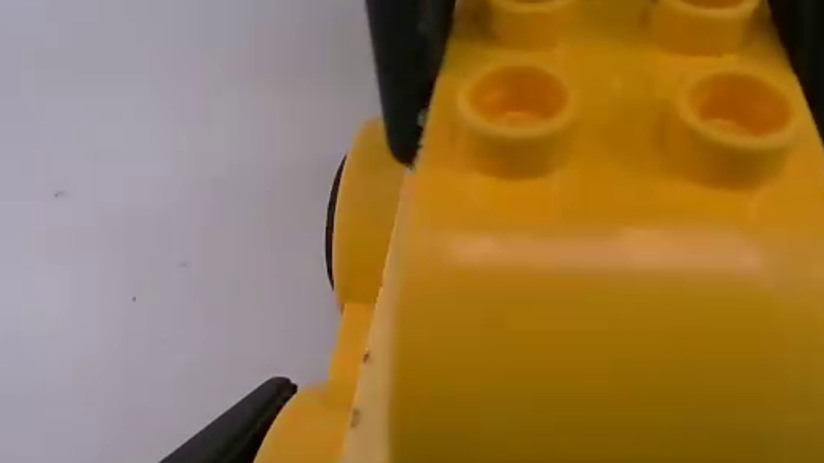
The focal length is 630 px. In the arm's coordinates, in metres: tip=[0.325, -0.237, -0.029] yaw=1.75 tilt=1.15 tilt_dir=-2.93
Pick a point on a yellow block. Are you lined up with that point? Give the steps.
Yellow block: pixel (631, 326)
Where the gripper would land if lowered straight down: (497, 407)
Gap right in the image ≈ 0.013 m
Gap up in the image ≈ -0.016 m, ignoring height (the point only appears above the landing spot because of the viewpoint)
Image right, in the arm's axes = (cos(yaw), sin(yaw)) = (cos(1.75), sin(1.75)) = (-0.178, 0.984)
Image up, in the arm's axes = (-sin(yaw), cos(yaw)) = (-0.984, -0.178)
Move = gap right × image right + gap up × image up = 0.013 × (-0.178, 0.984) + (-0.016) × (-0.984, -0.178) = (0.013, 0.016) m
New position = tip + move = (0.325, -0.237) + (0.013, 0.016) = (0.338, -0.221) m
Length of the move = √(0.013² + 0.016²) = 0.021 m
Lined up (within 0.02 m)? 0.021 ≥ 0.02, so no
